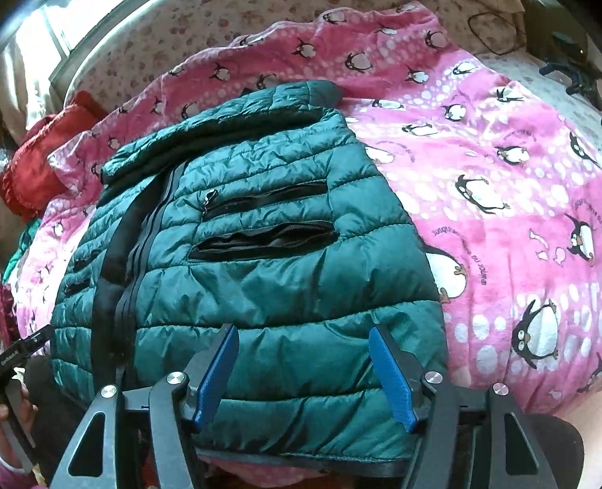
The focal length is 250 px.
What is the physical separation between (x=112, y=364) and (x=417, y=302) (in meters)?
0.237

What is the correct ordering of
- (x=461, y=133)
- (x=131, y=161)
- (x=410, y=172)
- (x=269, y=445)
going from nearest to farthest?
(x=269, y=445) < (x=410, y=172) < (x=461, y=133) < (x=131, y=161)

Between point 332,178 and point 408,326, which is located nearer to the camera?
point 408,326

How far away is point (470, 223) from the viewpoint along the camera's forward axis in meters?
0.161

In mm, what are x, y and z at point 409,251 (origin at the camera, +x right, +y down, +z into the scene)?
(59, 3, 126)

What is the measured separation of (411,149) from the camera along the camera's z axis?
0.233 metres

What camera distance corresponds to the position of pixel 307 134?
0.237 metres

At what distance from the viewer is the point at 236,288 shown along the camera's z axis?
14.3 cm

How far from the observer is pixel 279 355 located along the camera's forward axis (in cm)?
12.1

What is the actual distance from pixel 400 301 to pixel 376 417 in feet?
0.199

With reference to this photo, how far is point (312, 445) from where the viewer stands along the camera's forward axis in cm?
9.9

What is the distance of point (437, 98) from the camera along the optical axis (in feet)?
1.061

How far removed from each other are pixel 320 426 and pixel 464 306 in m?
0.111

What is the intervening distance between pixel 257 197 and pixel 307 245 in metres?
0.069

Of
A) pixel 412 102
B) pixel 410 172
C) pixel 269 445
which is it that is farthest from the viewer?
pixel 412 102

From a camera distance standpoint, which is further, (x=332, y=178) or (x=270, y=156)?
(x=270, y=156)

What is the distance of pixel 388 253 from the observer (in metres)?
0.128

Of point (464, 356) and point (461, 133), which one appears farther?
point (461, 133)

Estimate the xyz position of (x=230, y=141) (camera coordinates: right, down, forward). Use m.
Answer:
(-0.090, -0.136, 0.292)

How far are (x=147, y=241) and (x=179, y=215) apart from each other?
4.0 centimetres

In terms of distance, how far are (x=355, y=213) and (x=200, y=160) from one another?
20.9 cm

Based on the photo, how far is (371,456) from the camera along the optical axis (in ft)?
0.278

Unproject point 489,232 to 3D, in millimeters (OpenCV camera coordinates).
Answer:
(149, -14, 153)
